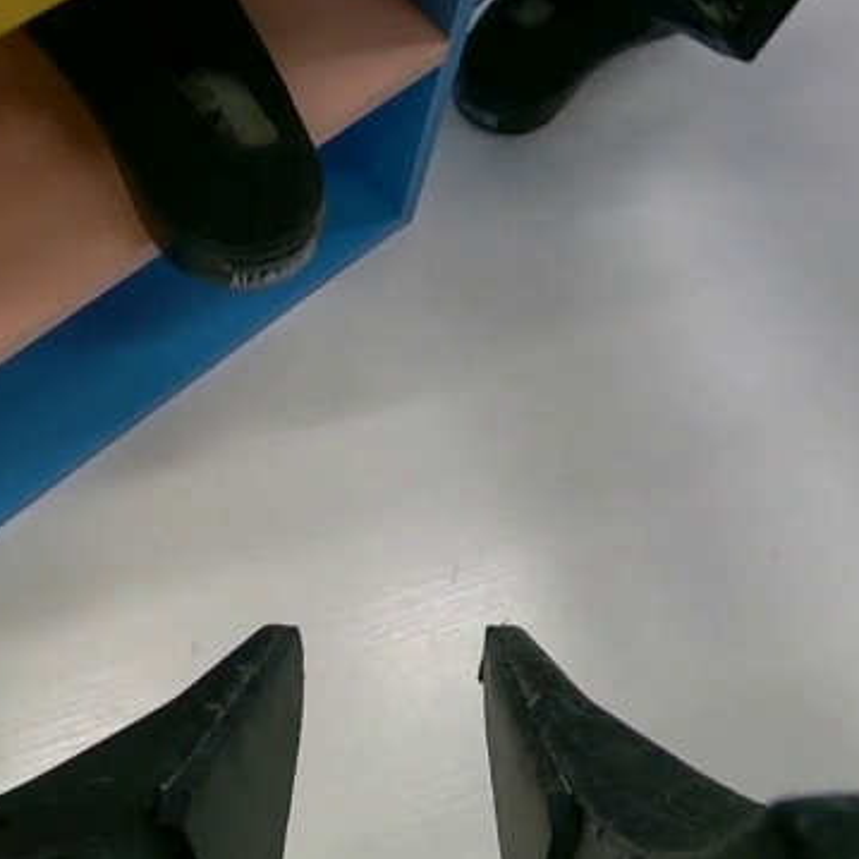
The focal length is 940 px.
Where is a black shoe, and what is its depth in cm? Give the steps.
Position in the image: (159, 46)
Edge pixels: (122, 171), (281, 78)
Size in pixels = √((281 - 122)² + (171 - 78)²) = 184 px
Physical size ≈ 6.3 cm
Distance from the camera = focal length · physical size / size in pixels = 940 · 6.3 / 184 = 32.2 cm
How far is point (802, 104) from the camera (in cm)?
60.2
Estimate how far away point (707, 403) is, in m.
0.53
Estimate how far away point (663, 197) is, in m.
0.56
